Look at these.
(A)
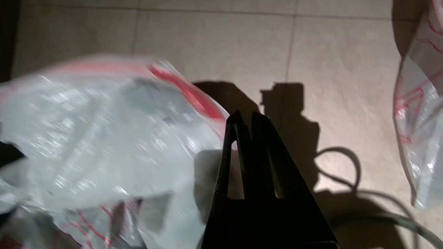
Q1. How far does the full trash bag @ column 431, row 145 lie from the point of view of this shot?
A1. 341 mm

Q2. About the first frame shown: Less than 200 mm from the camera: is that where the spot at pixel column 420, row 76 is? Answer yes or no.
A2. no

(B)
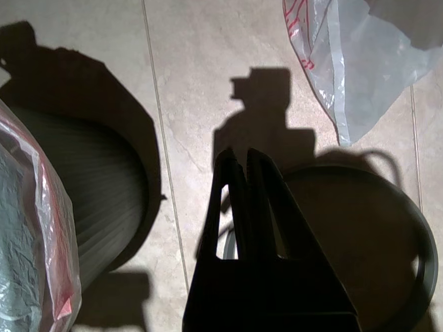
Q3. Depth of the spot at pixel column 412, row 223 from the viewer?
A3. 390 mm

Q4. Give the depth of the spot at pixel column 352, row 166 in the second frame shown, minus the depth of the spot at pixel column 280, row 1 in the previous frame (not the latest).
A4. -61 mm

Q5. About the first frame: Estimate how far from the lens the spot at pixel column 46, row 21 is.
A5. 583 mm

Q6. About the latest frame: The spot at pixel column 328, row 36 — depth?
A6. 335 mm

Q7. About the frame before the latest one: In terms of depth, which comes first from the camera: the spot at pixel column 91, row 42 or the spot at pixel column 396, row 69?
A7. the spot at pixel column 396, row 69

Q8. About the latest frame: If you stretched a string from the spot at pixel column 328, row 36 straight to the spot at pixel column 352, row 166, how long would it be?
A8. 156 mm

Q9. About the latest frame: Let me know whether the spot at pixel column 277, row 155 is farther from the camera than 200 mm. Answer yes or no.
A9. yes

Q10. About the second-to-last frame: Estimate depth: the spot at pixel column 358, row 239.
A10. 394 mm

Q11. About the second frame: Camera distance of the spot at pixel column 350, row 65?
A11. 340 mm

